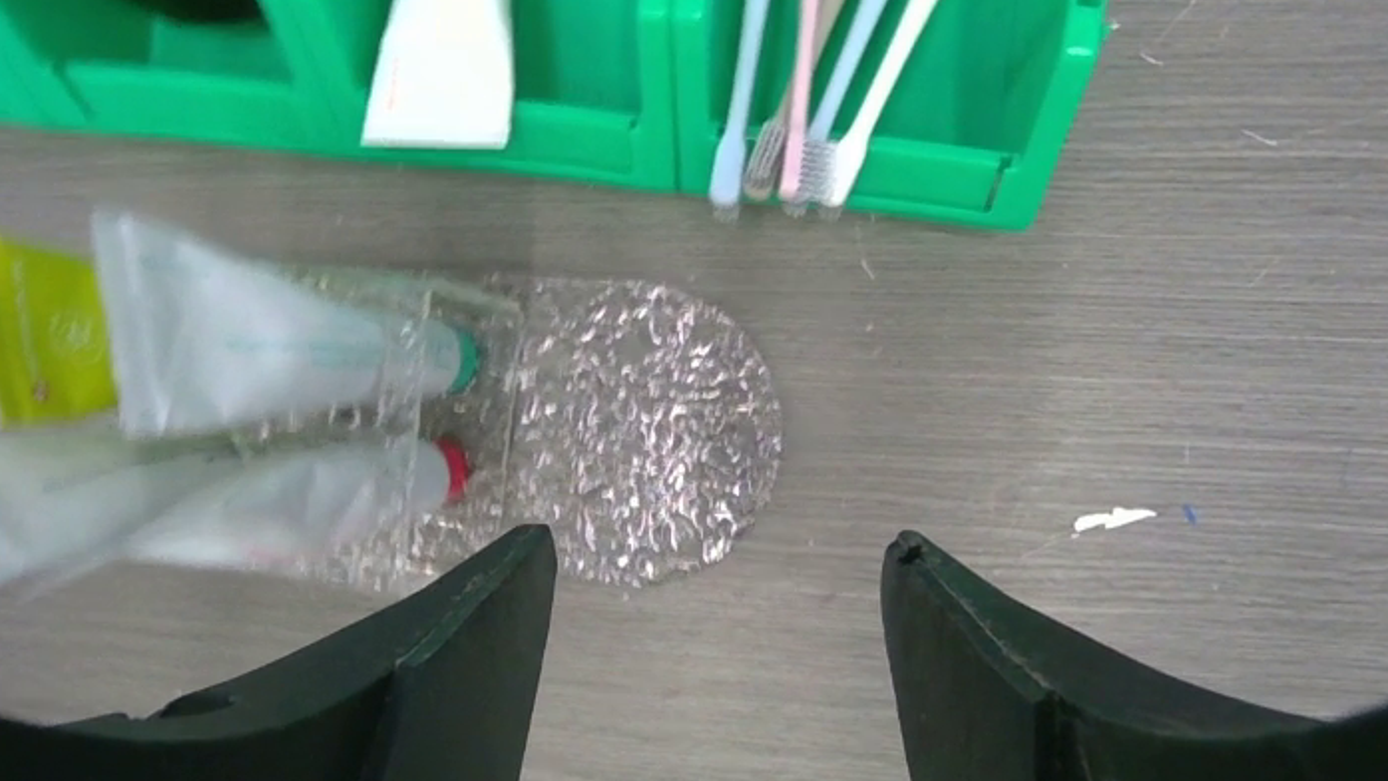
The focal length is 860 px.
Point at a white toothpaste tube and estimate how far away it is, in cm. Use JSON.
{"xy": [307, 501], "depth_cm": 23.3}
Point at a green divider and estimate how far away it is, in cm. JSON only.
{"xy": [976, 122], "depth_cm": 31.1}
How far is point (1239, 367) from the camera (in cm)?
31.1
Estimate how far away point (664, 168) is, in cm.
29.2
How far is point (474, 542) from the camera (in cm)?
34.7
